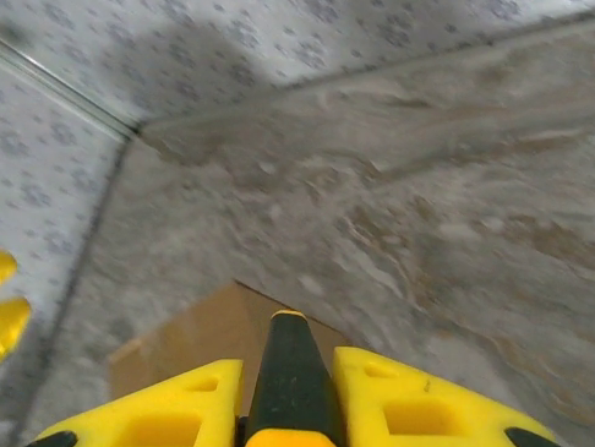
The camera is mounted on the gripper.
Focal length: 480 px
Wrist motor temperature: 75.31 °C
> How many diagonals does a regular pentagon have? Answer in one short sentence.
A regular pentagon has five diagonals.
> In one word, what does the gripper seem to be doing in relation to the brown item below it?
Reaching
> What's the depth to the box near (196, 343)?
Around 13 inches.
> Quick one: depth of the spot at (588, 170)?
Its depth is about 15 inches.
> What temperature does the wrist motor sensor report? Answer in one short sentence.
The wrist motor sensor reports 75.31 °C.
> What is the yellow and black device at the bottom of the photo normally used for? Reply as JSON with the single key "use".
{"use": "gripping and moving objects"}
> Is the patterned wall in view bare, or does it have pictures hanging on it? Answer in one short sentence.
The patterned wall in view is bare.
